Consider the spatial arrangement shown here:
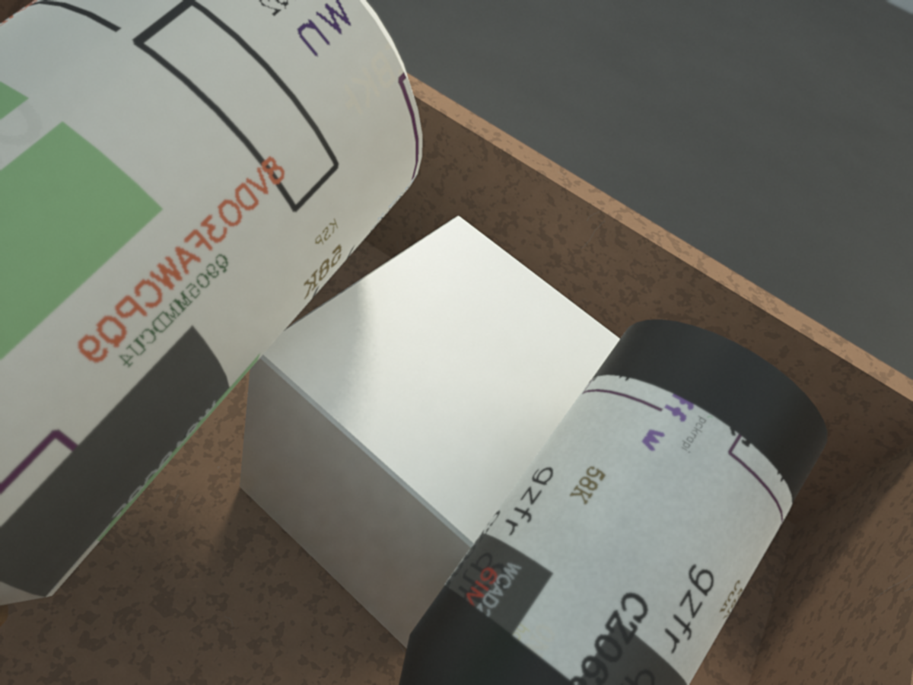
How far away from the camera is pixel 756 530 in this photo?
130 millimetres

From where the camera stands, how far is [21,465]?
0.108 meters

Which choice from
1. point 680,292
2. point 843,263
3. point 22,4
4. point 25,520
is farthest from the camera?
point 843,263

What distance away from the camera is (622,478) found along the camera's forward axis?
12.8 centimetres

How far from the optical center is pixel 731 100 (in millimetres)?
475

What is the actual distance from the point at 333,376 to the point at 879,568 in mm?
154

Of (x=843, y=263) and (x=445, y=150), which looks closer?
(x=445, y=150)

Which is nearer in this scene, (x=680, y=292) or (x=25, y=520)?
(x=25, y=520)

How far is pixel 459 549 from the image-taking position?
0.515 feet

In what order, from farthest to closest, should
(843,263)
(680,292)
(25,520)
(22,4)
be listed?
(843,263) → (22,4) → (680,292) → (25,520)

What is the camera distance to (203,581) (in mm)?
201

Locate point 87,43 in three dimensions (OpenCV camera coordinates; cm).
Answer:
(-6.0, -4.9, 12.0)

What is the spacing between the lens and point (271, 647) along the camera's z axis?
196 mm

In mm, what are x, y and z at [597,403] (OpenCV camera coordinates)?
(27, 12, 141)

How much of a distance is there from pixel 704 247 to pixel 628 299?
0.456 ft

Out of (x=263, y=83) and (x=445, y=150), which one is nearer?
(x=263, y=83)

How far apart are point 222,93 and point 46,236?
3.8 cm

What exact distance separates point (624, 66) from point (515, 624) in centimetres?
42.0

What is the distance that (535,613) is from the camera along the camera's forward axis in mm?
120

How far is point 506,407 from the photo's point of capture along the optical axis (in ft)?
0.583

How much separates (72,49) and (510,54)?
35.2cm

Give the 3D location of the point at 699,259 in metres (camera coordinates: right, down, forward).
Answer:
(0.077, -0.026, 0.232)

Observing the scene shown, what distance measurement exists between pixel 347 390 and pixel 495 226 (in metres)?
0.112
